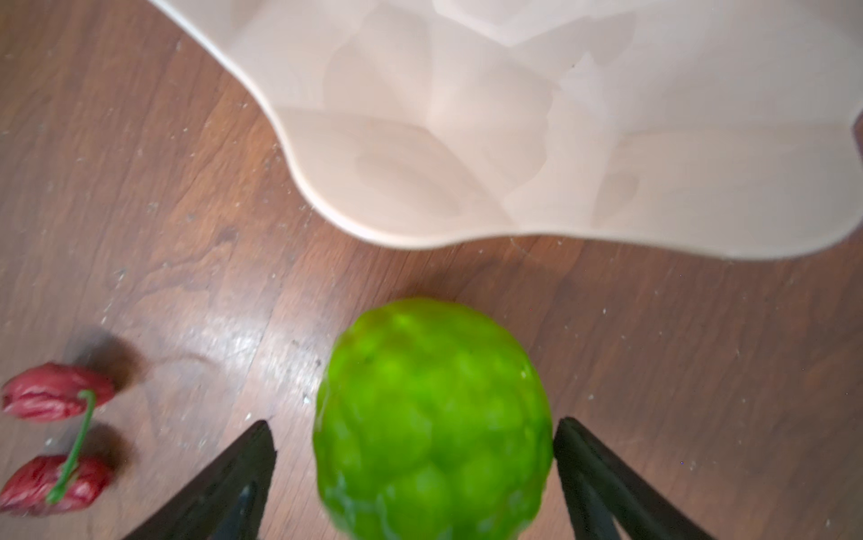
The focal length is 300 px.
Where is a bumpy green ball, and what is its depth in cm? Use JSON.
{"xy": [434, 410], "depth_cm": 7.1}
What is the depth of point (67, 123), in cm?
13.6
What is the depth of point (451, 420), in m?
0.07
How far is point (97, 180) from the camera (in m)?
0.14
